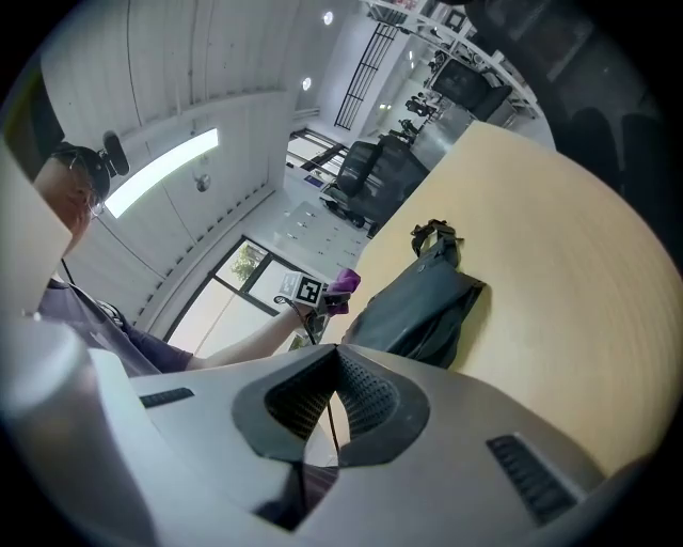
What is the direct line distance between the point at <221, 237> and the point at <474, 299>, in metres? Return JSON. Answer: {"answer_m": 3.28}
Say whether the backpack sits closer to the lens than the point at <312, 253> does. Return JSON. Answer: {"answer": true}
